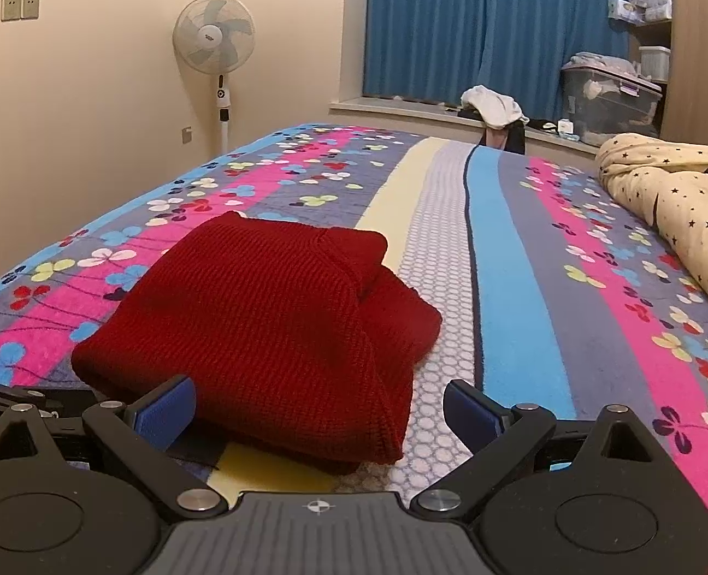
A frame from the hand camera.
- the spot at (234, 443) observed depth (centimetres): 28.6
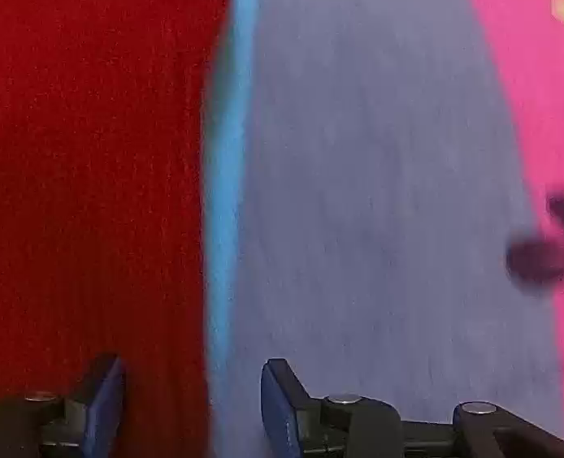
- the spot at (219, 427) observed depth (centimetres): 18.0
